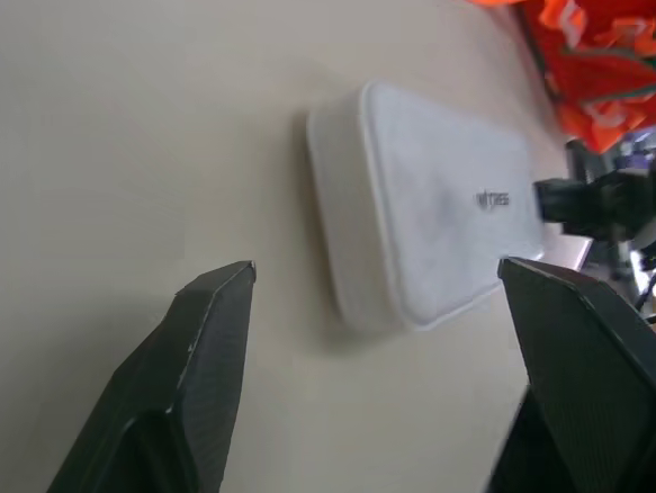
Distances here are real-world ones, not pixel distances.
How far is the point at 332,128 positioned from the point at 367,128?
0.01m

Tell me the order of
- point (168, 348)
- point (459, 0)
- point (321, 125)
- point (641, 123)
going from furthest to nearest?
1. point (641, 123)
2. point (459, 0)
3. point (321, 125)
4. point (168, 348)

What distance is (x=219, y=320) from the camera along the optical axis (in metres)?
0.07

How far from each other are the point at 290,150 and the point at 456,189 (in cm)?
6.4

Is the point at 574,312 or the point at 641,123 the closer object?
the point at 574,312

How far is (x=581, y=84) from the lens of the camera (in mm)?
450

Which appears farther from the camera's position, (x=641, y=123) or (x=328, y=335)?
(x=641, y=123)

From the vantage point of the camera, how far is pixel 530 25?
432 millimetres

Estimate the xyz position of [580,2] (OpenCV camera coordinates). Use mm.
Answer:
(236, -229, 407)

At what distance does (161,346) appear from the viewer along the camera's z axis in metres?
0.07

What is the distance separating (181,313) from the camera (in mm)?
71

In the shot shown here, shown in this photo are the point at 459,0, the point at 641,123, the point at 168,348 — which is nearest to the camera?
the point at 168,348

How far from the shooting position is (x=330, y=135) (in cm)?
14.2

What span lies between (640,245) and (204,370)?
1.242 feet

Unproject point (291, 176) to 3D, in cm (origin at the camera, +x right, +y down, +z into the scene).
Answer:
(-1.2, -2.4, 15.4)

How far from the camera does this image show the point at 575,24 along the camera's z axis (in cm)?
41.3

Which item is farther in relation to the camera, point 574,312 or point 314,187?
point 314,187

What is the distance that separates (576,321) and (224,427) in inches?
2.35

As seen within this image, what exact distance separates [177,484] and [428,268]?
4.00 inches

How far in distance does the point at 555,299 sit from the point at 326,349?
90mm

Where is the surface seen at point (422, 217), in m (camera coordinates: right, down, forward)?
(0.031, -0.009, 0.145)

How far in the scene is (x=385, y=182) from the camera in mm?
134

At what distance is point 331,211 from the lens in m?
0.14
